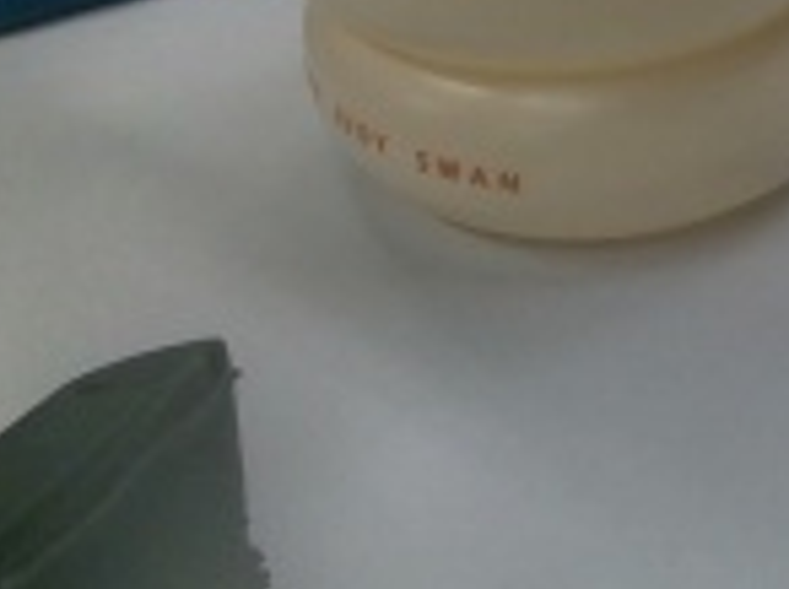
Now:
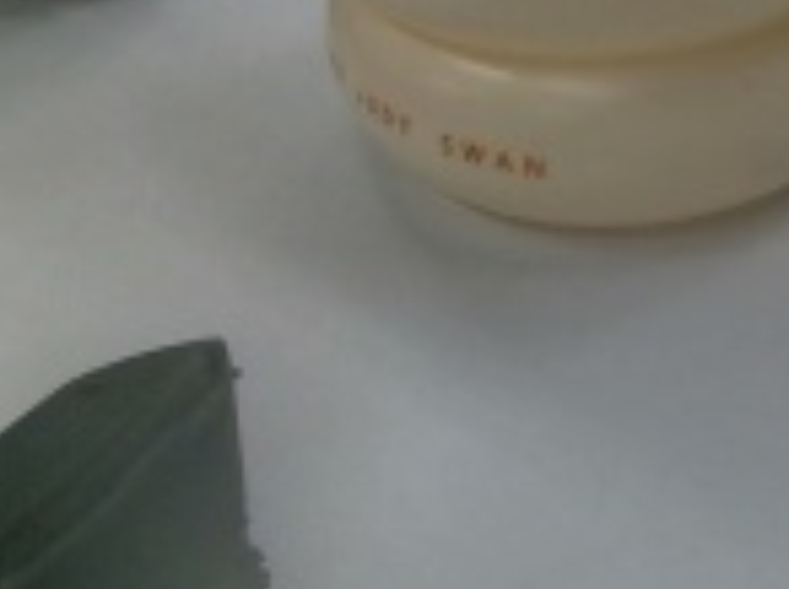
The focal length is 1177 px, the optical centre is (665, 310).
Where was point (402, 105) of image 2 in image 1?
[379, 122]
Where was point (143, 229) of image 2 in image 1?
[122, 249]
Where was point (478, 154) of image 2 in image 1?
[454, 169]
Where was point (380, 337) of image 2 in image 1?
[360, 353]
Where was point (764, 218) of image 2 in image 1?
[740, 229]
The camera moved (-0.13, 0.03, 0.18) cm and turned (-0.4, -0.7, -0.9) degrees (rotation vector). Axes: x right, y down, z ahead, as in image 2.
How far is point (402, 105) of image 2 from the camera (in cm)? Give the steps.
In image 1: (379, 122)
Lens distortion: small
With the camera's turn undone = (379, 122) rotated by (0.4, 0.7, 0.9) degrees = (397, 110)
Shift in x = 397 - 402 = -5 px, too small to triangulate
Estimated depth ~ 17.6 cm
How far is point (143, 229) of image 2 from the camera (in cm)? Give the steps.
In image 1: (122, 249)
Lens distortion: small
With the camera's turn undone = (122, 249) rotated by (0.4, 0.7, 0.9) degrees = (140, 233)
Shift in y = 233 - 229 = 4 px, too small to triangulate
Estimated depth ~ 19.8 cm
